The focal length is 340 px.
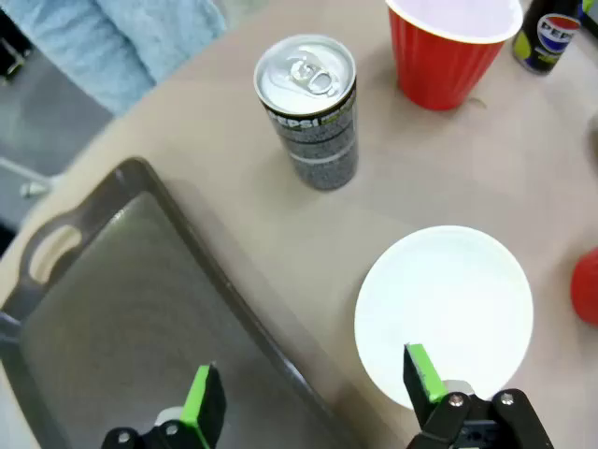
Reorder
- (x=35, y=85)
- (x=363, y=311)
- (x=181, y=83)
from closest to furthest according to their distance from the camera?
1. (x=363, y=311)
2. (x=181, y=83)
3. (x=35, y=85)

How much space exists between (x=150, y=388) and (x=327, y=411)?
135 mm

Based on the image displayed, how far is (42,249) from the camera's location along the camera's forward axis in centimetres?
26.8

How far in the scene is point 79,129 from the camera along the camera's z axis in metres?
1.239

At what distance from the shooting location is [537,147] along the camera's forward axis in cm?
24.8

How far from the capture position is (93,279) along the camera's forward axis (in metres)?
0.255

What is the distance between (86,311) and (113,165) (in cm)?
13.0

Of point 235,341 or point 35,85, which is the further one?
point 35,85

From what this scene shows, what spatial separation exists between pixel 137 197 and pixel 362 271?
193 mm

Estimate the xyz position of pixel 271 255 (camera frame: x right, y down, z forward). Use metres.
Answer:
(-0.014, 0.017, 0.236)

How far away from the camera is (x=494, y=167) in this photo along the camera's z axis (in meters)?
0.247

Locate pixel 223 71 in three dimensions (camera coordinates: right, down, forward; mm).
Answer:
(-62, -146, 282)

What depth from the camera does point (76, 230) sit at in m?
0.268

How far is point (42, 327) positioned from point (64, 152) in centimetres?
130.8

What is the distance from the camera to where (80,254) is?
0.262m

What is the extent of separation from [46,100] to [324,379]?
6.115 ft

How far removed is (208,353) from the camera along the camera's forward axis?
232 mm

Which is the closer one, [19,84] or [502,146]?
[502,146]

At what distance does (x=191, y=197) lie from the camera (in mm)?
252

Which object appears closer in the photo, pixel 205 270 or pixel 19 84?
pixel 205 270

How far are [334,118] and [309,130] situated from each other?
1.4 centimetres

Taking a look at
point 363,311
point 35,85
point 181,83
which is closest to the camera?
point 363,311

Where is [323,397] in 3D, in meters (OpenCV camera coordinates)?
(0.022, 0.114, 0.214)
